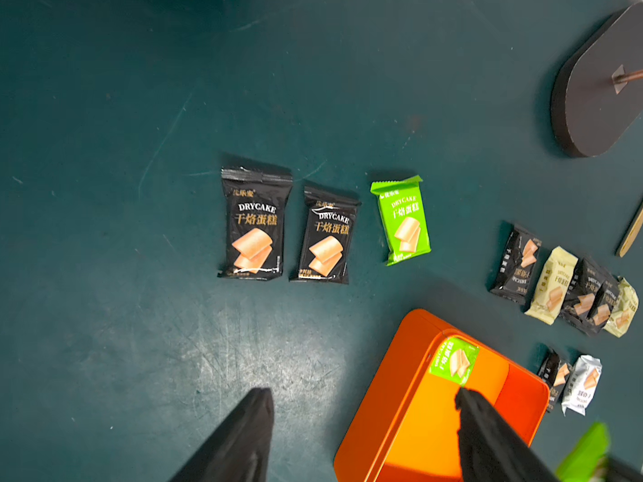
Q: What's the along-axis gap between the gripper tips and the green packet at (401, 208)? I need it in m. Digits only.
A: 0.200
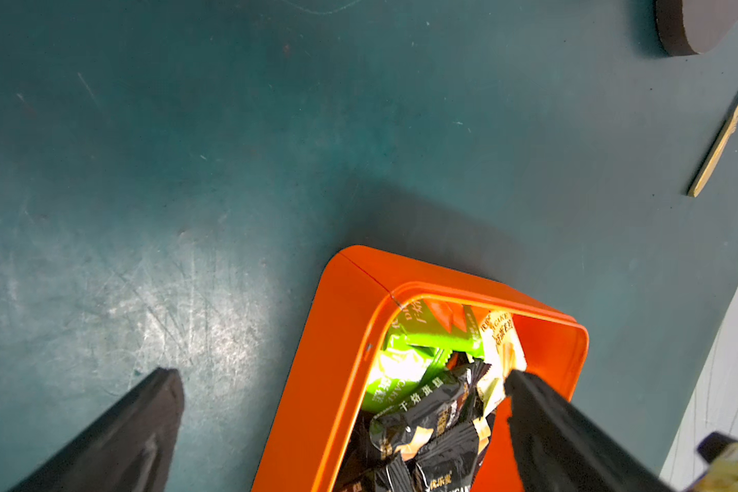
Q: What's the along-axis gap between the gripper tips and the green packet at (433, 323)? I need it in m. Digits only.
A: 0.073
